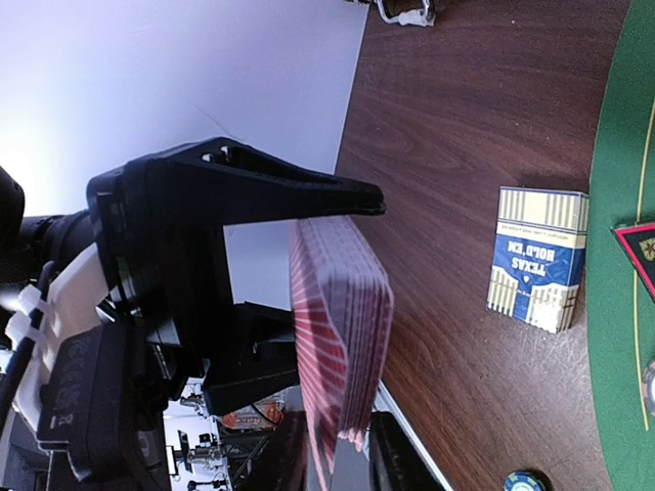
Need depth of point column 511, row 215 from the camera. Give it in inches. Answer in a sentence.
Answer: The camera sees point column 511, row 215 at a depth of 8.7 in.
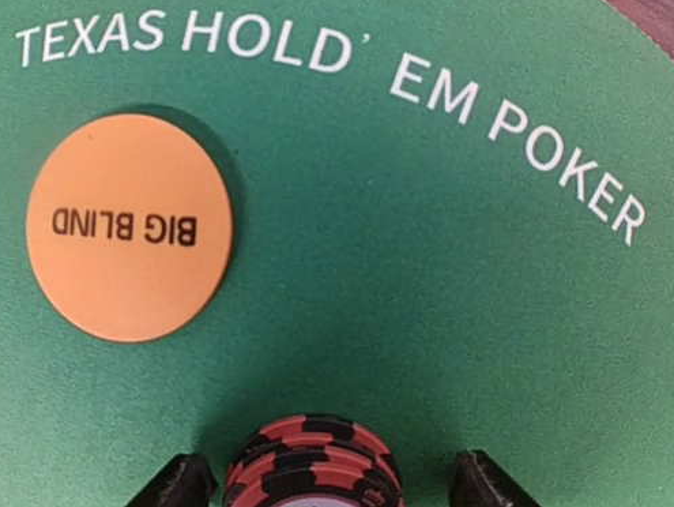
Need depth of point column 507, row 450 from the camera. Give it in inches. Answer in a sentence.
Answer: The camera sees point column 507, row 450 at a depth of 3.9 in.
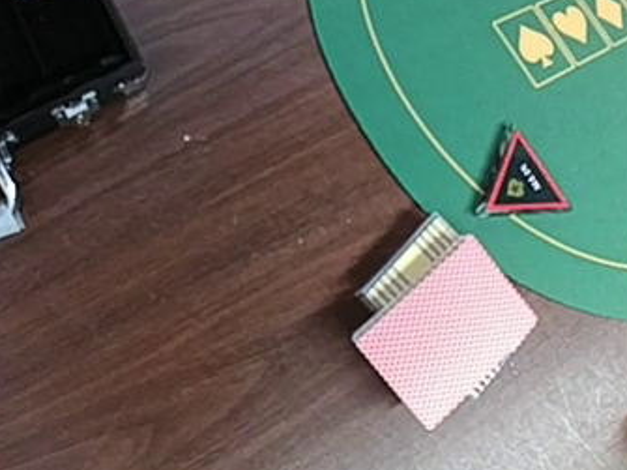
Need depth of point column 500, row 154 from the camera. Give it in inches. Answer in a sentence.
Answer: The camera sees point column 500, row 154 at a depth of 15.6 in.
